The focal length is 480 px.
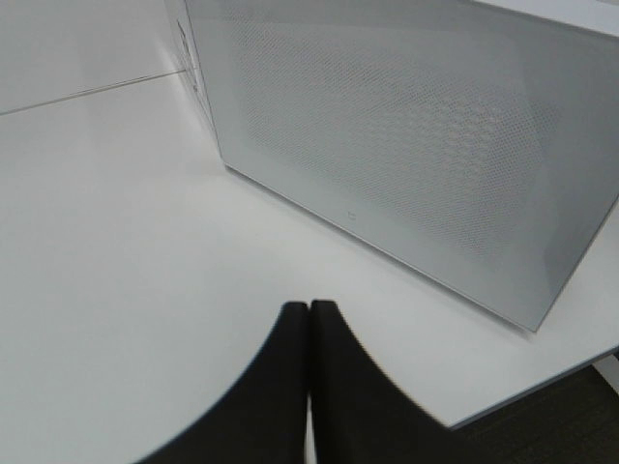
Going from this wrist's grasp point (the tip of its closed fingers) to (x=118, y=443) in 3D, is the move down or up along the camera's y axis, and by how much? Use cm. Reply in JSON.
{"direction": "down", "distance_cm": 13.1}

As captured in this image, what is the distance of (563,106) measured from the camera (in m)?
0.248

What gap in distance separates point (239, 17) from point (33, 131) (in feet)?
1.158

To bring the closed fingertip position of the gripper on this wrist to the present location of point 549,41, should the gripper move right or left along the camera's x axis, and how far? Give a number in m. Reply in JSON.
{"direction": "right", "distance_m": 0.118}

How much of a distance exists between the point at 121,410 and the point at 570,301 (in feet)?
1.199

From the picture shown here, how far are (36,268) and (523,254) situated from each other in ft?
1.361

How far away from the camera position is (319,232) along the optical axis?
0.461 metres

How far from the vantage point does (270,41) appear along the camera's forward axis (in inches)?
14.38

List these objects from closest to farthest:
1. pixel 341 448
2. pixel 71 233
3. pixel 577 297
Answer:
pixel 341 448 < pixel 577 297 < pixel 71 233

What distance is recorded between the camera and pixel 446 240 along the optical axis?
0.368m

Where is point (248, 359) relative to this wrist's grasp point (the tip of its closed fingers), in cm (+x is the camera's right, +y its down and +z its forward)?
(-4.7, 8.5, 25.6)

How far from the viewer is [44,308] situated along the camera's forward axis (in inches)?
16.31

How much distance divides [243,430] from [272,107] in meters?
0.367

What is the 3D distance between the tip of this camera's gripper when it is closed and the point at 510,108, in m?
0.207

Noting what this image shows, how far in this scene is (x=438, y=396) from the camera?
0.352 metres

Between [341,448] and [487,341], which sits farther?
[487,341]

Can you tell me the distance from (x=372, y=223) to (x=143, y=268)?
0.700 ft

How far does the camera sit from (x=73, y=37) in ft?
2.140

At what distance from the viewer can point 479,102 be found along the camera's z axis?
0.280m

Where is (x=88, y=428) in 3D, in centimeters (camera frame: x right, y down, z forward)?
(-15.7, 15.6, 34.5)

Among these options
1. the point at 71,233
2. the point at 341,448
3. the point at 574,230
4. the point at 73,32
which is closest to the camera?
the point at 341,448

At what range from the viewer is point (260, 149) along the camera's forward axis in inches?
18.28

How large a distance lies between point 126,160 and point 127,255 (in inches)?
5.49

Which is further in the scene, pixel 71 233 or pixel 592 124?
pixel 71 233

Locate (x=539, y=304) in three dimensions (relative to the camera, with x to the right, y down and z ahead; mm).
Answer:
(165, 67, 344)

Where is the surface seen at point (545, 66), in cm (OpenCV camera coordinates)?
(12.0, -7.3, 24.3)

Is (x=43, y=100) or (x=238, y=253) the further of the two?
(x=43, y=100)
